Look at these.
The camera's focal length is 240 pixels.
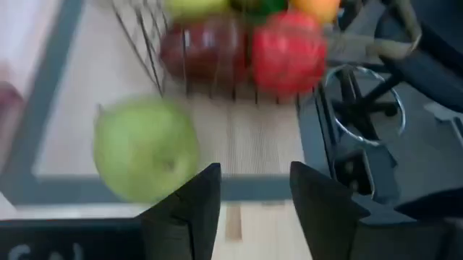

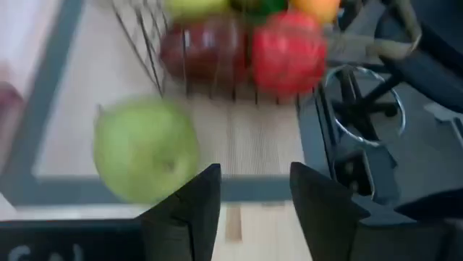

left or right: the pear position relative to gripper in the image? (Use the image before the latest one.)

left

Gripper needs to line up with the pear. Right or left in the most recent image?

left

